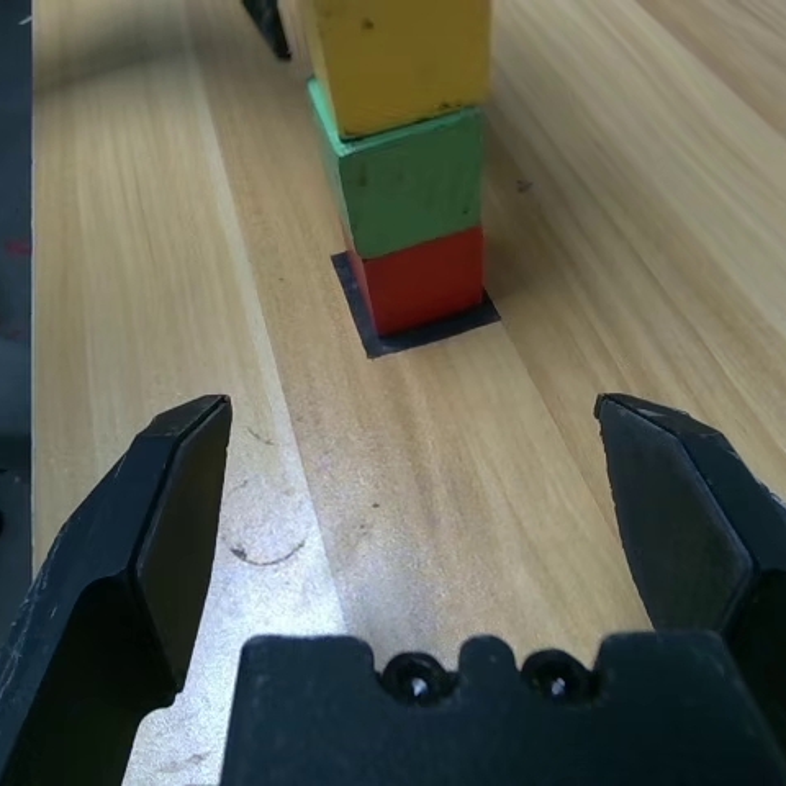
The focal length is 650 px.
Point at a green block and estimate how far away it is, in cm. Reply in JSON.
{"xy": [405, 184], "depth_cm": 17.9}
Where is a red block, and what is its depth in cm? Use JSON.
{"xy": [418, 285], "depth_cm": 21.1}
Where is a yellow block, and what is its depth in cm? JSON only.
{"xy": [393, 61], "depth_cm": 15.5}
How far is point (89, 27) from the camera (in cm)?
38.2
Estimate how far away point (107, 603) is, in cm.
8.0
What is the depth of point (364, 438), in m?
0.204
